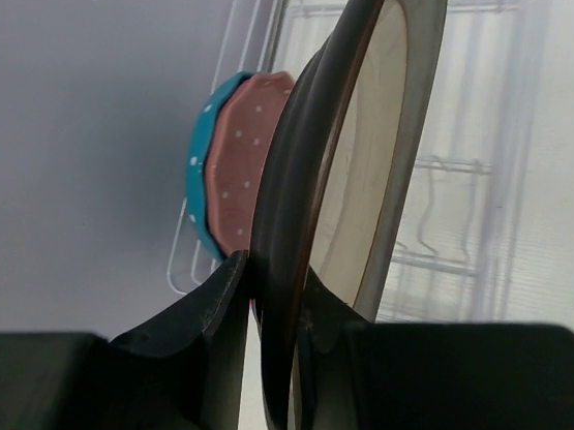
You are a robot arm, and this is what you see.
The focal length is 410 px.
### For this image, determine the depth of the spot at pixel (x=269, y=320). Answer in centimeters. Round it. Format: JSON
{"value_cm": 11}

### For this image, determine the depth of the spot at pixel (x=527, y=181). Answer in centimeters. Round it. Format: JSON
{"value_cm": 41}

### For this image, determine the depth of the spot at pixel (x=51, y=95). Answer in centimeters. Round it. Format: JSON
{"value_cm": 31}

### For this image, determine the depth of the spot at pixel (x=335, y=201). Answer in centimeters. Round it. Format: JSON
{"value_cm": 20}

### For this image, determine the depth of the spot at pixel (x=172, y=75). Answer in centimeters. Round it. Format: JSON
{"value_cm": 42}

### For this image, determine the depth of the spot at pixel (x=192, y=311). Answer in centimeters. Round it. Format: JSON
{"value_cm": 9}

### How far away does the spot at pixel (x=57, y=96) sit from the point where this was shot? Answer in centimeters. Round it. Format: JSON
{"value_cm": 31}

